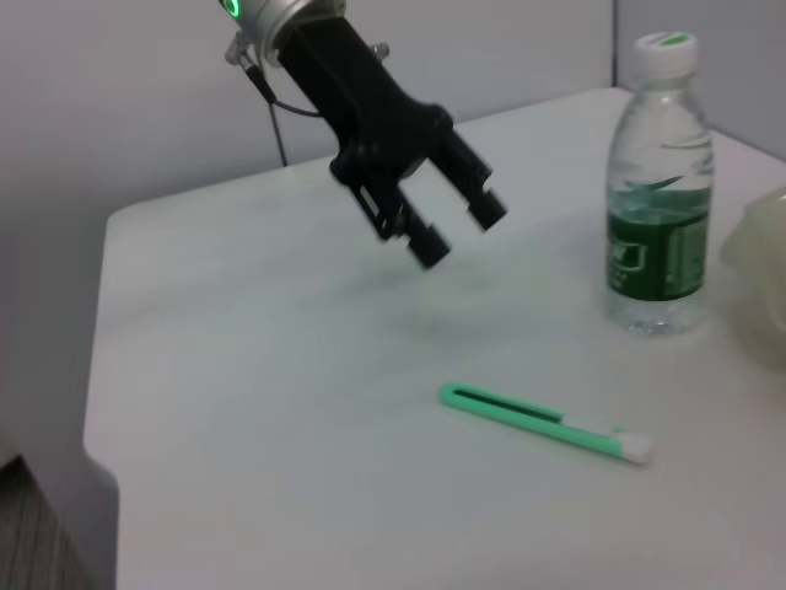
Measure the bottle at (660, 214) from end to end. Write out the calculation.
True span ≈ 18.0 cm
Edge pixels: (660, 33), (660, 333)
Span in pixels = 333 - 33 = 300 px
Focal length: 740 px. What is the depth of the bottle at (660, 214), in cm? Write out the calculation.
Depth = focal length × true span / span in pixels = 740 × 18.0 / 300 = 44.4 cm
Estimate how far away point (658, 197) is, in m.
0.425
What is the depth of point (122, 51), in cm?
74.5
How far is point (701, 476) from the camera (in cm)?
37.7
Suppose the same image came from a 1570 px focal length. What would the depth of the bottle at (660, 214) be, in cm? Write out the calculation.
Depth = focal length × true span / span in pixels = 1570 × 18.0 / 300 = 94.2 cm
